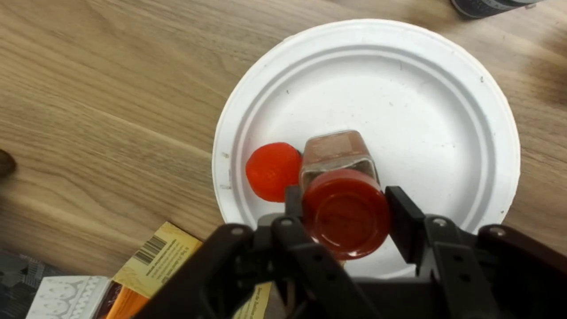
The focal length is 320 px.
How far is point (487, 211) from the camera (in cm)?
23.6
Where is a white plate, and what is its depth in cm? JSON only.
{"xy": [492, 133], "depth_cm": 22.0}
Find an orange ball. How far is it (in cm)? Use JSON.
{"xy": [273, 171], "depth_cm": 22.4}
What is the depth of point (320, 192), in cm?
15.3
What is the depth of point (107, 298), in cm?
22.7
